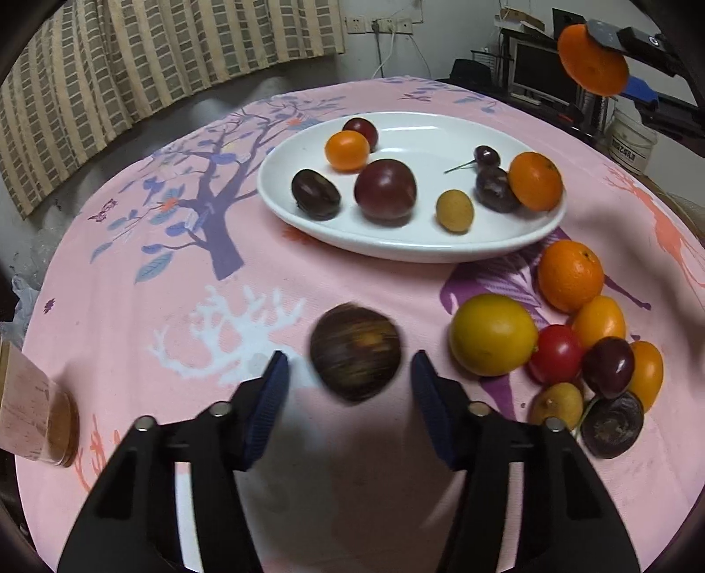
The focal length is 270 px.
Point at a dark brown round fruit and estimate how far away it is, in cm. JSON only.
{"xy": [354, 352], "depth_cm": 10.2}
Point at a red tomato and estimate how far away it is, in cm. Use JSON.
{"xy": [556, 352], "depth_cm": 9.1}
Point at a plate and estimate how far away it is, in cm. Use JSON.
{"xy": [409, 248], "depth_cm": 12.1}
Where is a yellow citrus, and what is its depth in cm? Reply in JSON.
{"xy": [493, 334], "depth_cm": 9.7}
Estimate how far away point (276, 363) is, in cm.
10.6
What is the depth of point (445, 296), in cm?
14.7
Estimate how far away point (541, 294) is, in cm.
13.9
